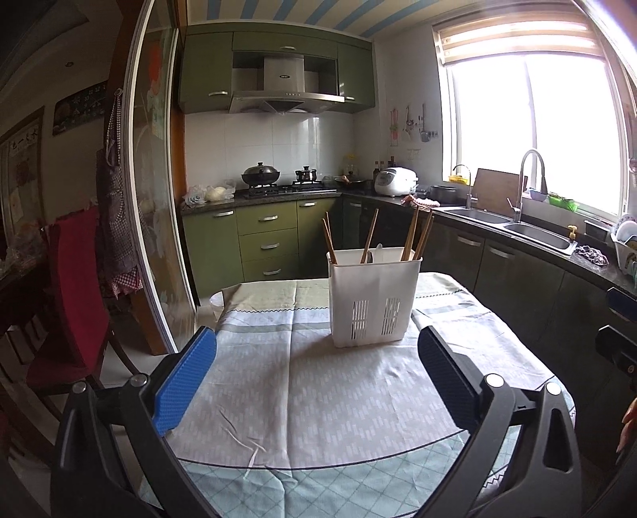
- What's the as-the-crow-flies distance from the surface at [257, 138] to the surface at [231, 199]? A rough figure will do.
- 0.8 metres
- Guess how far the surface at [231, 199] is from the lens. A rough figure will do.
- 1.8 metres
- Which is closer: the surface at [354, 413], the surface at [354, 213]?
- the surface at [354, 413]
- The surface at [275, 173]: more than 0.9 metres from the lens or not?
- yes
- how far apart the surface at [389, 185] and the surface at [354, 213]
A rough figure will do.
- 0.4 metres
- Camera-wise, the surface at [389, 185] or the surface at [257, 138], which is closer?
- the surface at [389, 185]
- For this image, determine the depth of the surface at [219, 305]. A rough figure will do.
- 1.5 metres
